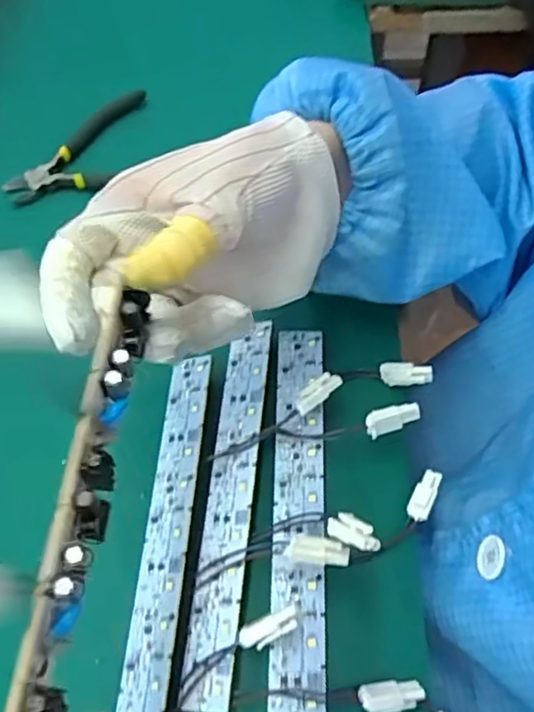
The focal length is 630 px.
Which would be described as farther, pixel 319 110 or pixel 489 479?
pixel 489 479

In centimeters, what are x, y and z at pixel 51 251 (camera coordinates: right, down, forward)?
(-8.4, -4.1, 24.4)

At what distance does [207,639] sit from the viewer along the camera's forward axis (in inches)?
10.73

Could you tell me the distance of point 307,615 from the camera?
27.8 centimetres

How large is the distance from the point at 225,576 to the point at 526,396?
0.18 metres

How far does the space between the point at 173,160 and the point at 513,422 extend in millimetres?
227

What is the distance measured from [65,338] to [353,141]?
0.15 m

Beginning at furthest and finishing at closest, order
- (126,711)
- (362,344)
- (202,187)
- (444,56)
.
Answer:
(444,56) → (362,344) → (126,711) → (202,187)

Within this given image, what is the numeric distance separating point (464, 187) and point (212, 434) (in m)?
0.18

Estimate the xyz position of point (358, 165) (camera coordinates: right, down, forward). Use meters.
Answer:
(0.040, -0.084, 0.279)

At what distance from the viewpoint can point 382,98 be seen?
0.28 m

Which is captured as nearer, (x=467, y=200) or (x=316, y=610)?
(x=316, y=610)

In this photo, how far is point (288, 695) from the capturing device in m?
0.26

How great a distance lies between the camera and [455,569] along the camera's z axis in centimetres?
30.8

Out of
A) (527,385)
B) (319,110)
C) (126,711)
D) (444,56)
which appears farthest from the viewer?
(444,56)

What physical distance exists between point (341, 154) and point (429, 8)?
1.005 feet

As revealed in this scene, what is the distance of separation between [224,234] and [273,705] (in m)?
0.19

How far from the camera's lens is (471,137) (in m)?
0.35

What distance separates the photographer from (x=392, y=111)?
10.86 inches

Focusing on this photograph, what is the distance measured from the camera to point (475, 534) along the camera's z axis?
0.31 metres

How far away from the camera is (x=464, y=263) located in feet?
1.06

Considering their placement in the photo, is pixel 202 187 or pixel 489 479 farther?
pixel 489 479

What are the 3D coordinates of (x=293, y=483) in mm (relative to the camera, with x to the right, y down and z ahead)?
(13, 63, 310)
